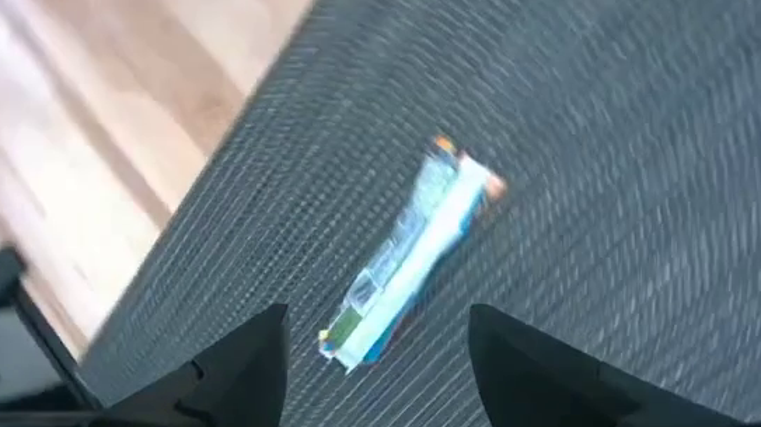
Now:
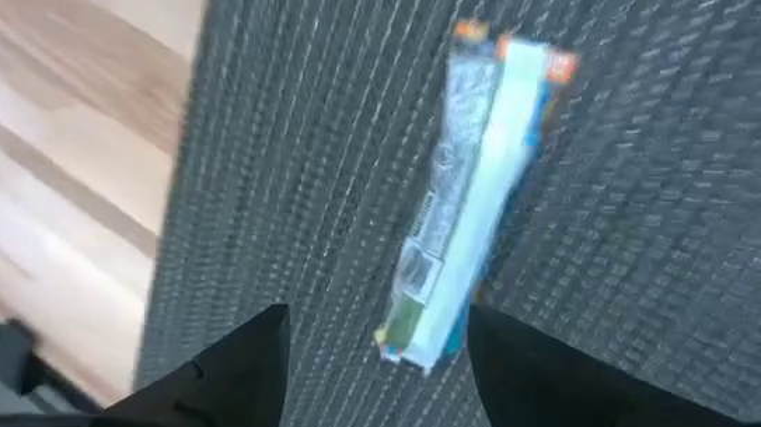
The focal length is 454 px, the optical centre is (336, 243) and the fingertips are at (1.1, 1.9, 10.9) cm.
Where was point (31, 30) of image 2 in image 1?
[133, 32]
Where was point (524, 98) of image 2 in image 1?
[467, 197]
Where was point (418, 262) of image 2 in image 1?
[367, 286]
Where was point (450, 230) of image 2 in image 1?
[395, 269]
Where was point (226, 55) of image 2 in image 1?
[275, 101]
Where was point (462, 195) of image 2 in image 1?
[409, 248]
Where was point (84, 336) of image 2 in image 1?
[72, 277]
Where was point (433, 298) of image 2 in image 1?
[370, 315]
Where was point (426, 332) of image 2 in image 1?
[357, 340]
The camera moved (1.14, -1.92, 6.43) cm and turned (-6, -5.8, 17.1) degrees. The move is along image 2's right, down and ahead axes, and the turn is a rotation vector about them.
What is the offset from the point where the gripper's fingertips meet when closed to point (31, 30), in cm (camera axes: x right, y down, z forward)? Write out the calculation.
Same point in image 1: (133, 32)
Lens distortion: small
With the camera's turn undone = (133, 32) rotated by (6, 5.8, -17.1) degrees = (118, 47)
Shift in x = 118 - 31 = 87 px
Pixels from centre = 118 - 336 = -218 px
Depth = (focal length × move right - pixels from centre × move ahead) / shift = (454 × 1.14 - (-218) × 6.43) / 87 = (517.56 - (-1401.74)) / 87 = 1919.3 / 87 = 22.1 cm
Right of the camera ≈ -15.0 cm
Down from the camera ≈ -10.5 cm
From the fingertips = (right, down, depth) - fingertips = (-15.0, -10.5, 22.1) - (1.1, 1.9, 10.9) = (-16.1, -12.4, 11.2) cm
Between the fingers? no
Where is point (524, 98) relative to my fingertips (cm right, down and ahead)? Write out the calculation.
Same point in image 1: (467, 197)
Lens distortion: small
With the camera's turn undone = (467, 197) rotated by (6, 5.8, -17.1) degrees = (493, 101)
Shift in x = 493 - 524 = -31 px
Pixels from centre = 493 - 336 = 157 px
Depth = (focal length × move right - pixels from centre × move ahead) / shift = (454 × 1.14 - 157 × 6.43) / (-31) = (517.56 - 1009.51) / (-31) = -491.95 / (-31) = 15.9 cm
Right of the camera = (x - centre x) × depth / focal length = (524 - 336) × 15.9 / 454 = 6.6 cm
Down from the camera = (y - centre y) × depth / focal length = (98 - 243) × 15.9 / 454 = -5.1 cm
From the fingertips = (right, down, depth) - fingertips = (6.6, -5.1, 15.9) - (1.1, 1.9, 10.9) = (5.5, -7.0, 5.0) cm
Between the fingers? no
